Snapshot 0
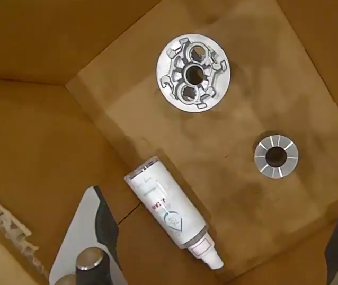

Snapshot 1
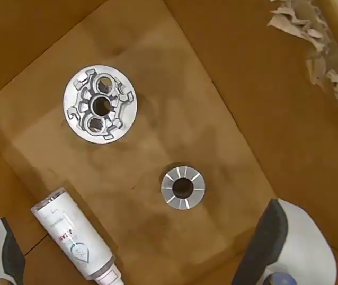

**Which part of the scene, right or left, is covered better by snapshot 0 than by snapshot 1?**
Left.

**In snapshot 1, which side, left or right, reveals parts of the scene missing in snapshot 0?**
Right.

